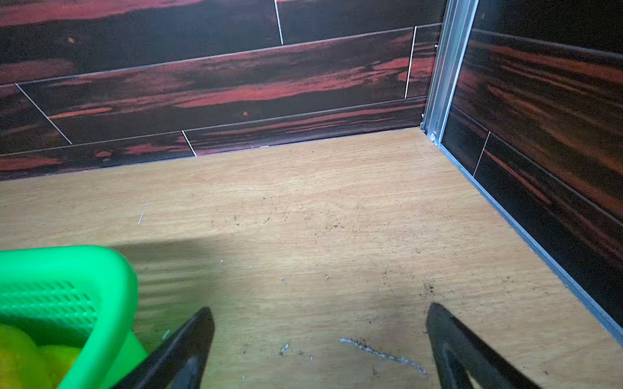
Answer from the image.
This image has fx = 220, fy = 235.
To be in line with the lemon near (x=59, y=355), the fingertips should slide 0.17 metres left.
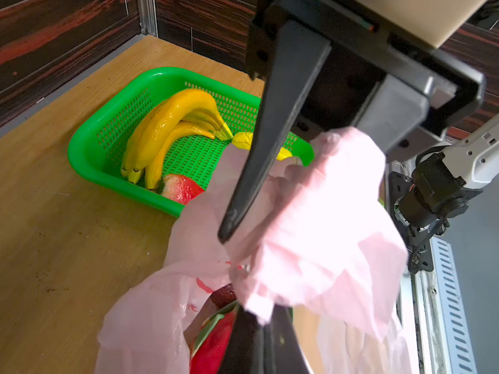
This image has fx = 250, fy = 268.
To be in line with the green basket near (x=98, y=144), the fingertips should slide 0.24 metres left.
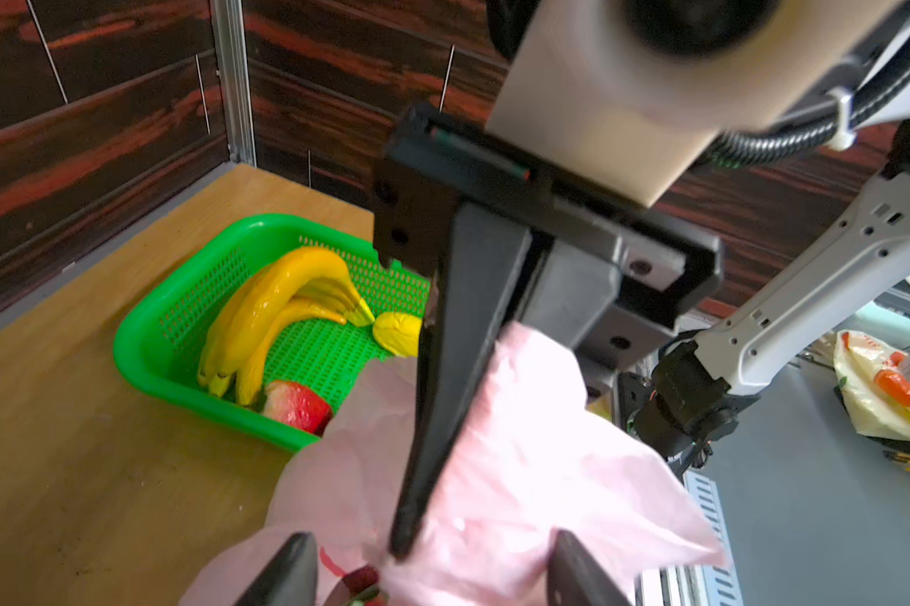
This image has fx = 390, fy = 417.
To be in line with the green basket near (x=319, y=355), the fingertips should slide 0.13 metres left.
